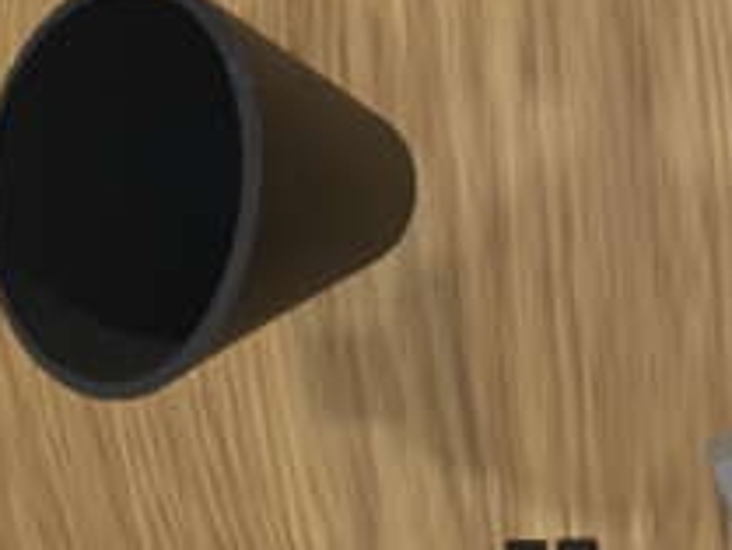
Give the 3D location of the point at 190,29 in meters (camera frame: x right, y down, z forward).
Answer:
(-0.036, -0.047, 0.114)

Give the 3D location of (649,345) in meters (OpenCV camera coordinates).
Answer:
(0.076, 0.018, 0.156)

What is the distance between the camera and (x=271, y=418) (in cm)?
20.6

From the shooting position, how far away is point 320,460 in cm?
20.0

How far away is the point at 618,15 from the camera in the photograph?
0.499ft

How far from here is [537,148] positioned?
0.164 meters

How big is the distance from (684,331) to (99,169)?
0.498 feet

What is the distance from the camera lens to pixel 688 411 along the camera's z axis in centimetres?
15.3

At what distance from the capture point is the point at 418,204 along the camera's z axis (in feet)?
0.586

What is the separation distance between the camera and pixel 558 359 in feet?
0.547

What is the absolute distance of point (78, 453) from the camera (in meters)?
0.250

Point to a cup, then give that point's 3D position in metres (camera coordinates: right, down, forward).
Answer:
(159,187), at (-0.052, -0.023, 0.154)
